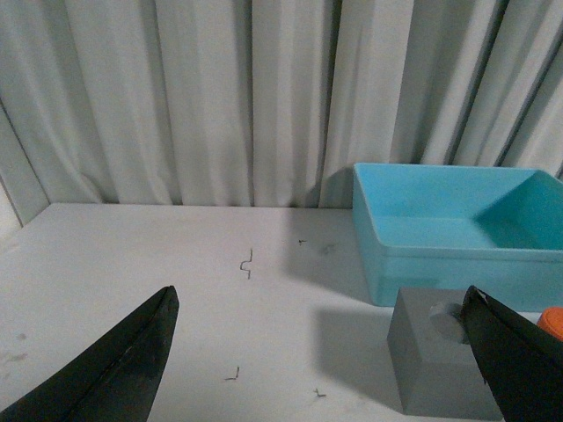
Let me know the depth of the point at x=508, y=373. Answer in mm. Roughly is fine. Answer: ~82mm.
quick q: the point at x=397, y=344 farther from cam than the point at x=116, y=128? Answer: No.
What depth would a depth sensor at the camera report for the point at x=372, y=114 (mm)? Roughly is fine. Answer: ~550mm.
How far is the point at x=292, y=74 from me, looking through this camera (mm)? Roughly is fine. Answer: ~524mm.
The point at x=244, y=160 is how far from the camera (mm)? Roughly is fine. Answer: ~612mm.
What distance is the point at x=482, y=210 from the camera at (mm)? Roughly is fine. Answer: ~622mm.
